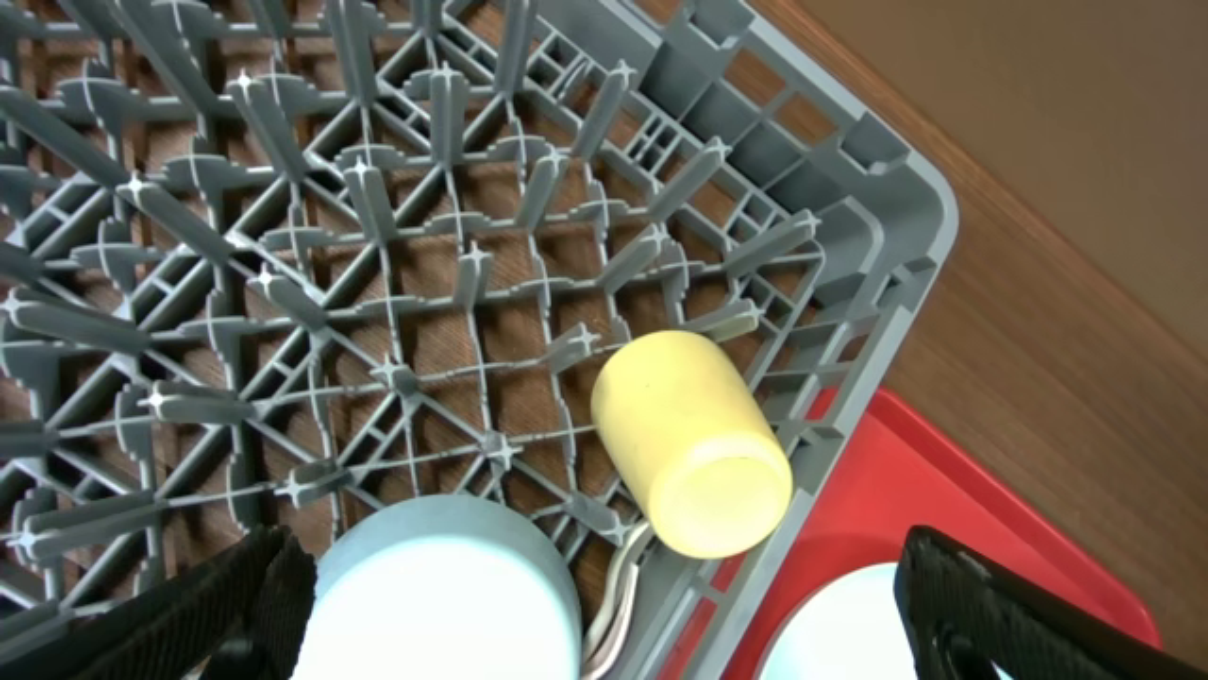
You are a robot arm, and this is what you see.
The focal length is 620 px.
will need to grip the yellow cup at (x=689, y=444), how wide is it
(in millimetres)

about 62 mm

